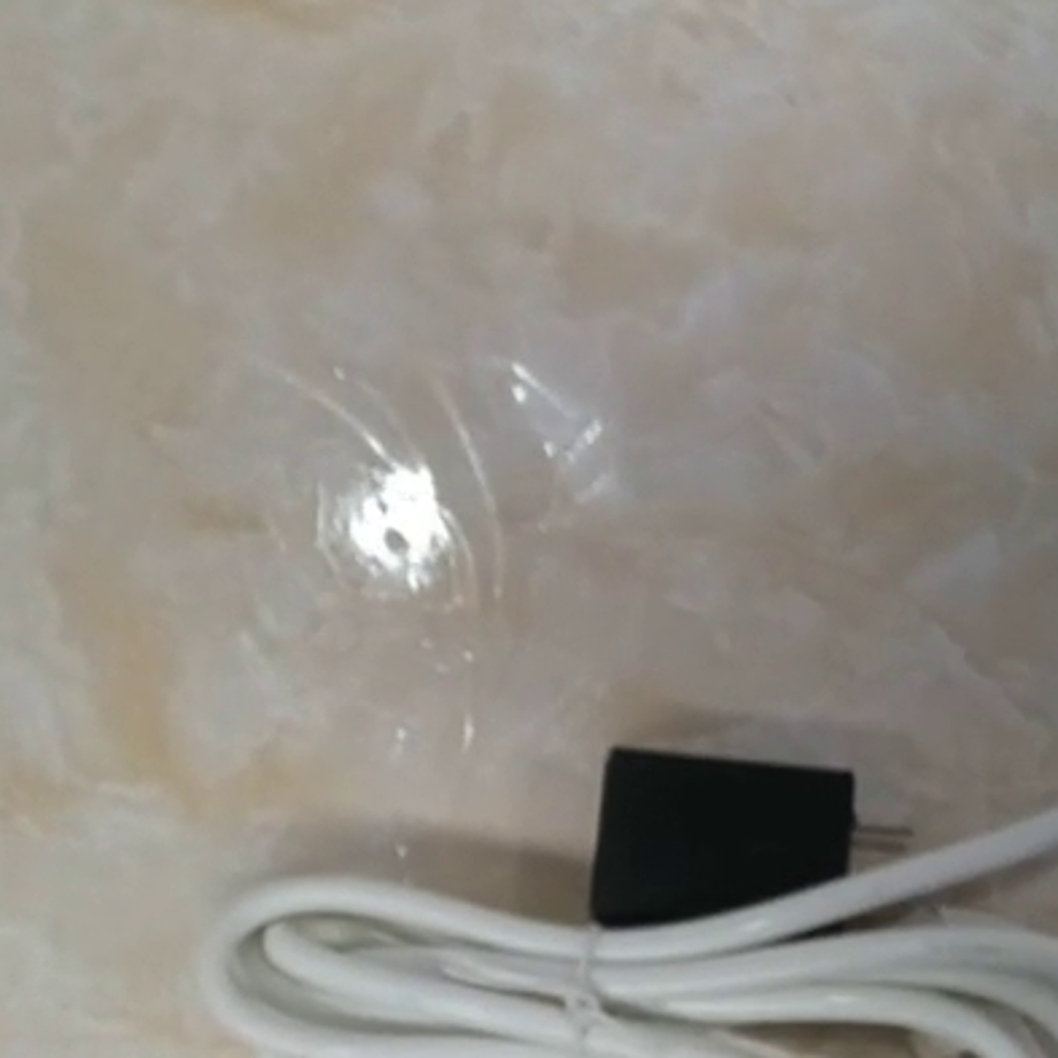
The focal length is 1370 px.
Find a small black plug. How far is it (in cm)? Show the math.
Position in the image: (720, 835)
Opposite edges: (598, 835), (850, 861)
Size in the image = sqrt((850 - 598)^2 + (861 - 835)^2) = 253 px
Physical size ≈ 4.9 cm
Depth = focal length * physical size / size in the image = 1370 * 4.9 / 253 = 26.5 cm
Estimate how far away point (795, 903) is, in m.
0.243
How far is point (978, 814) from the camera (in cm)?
28.5
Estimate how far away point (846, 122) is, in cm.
33.0
